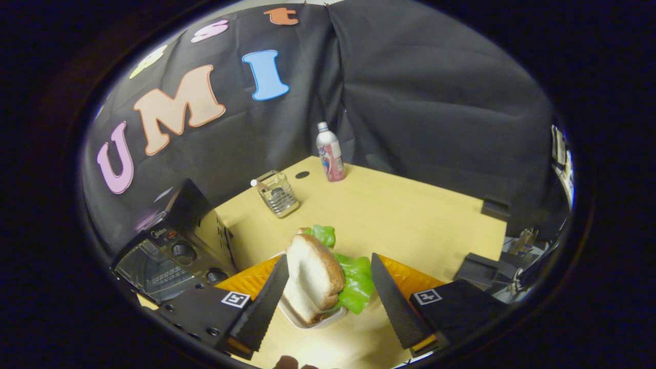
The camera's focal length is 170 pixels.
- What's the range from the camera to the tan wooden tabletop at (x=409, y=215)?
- 12.8 in
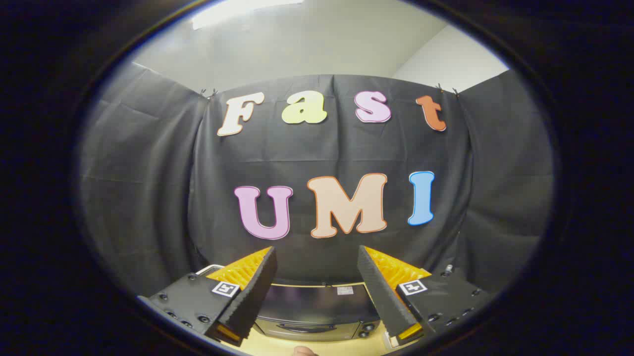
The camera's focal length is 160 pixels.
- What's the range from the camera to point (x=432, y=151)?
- 28.0 in
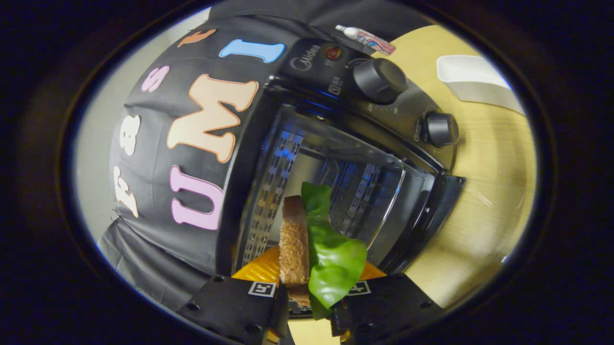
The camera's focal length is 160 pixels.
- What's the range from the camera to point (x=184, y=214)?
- 19.6 in
